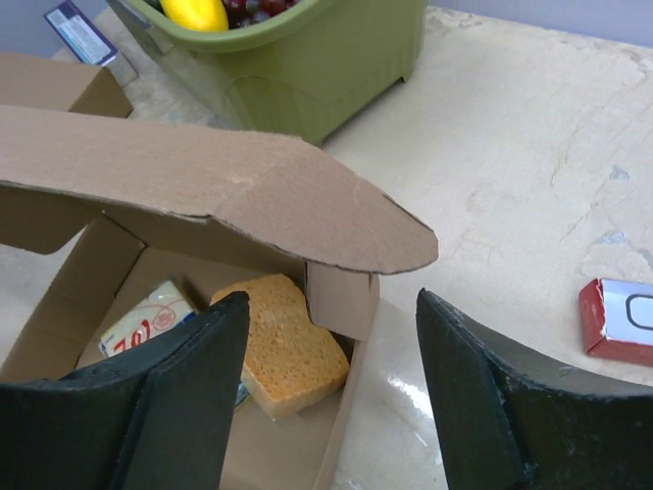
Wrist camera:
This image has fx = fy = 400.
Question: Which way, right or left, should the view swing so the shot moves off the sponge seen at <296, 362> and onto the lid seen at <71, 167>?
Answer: Left

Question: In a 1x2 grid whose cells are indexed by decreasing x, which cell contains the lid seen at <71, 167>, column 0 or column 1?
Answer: Column 1

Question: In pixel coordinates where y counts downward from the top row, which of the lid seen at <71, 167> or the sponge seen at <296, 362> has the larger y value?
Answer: The sponge

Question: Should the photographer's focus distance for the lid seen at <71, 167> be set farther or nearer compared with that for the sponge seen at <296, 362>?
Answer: Nearer

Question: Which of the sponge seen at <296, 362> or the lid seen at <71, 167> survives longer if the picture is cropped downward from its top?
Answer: The sponge

